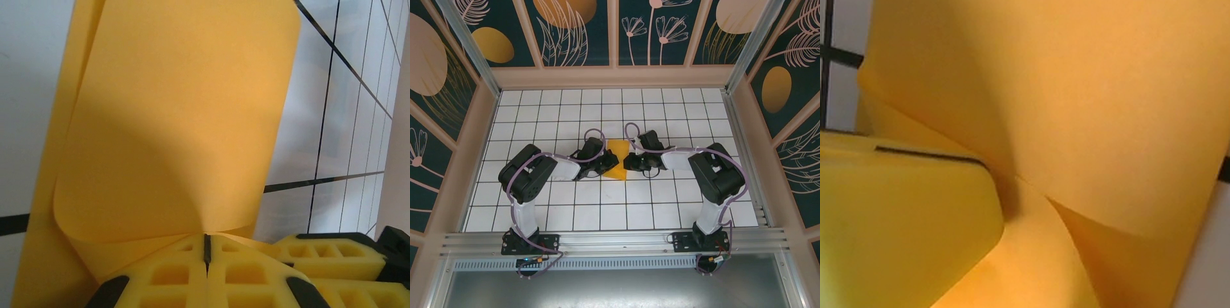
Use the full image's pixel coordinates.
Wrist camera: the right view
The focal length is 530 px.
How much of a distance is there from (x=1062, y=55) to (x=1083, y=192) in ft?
0.08

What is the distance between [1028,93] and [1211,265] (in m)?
0.05

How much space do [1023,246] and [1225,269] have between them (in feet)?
0.13

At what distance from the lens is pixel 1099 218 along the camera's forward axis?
9.2 centimetres

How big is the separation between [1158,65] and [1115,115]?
0.038ft

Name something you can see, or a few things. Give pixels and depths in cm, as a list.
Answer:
- paper (1096, 44): 9.1 cm

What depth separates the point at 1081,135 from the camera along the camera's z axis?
0.09 metres

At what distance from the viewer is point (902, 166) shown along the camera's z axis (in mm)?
88

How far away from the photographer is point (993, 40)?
0.11 m

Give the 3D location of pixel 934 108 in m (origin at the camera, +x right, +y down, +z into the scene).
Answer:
(-0.020, -0.010, 0.120)

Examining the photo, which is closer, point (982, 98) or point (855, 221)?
point (855, 221)

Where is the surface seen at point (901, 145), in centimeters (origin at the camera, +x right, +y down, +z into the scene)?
(-2.7, -0.2, 11.6)

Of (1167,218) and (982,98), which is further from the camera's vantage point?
(982,98)

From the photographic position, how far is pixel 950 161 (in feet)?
0.33

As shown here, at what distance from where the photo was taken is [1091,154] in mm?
93

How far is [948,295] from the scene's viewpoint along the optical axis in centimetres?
12.1

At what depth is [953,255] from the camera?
0.09m
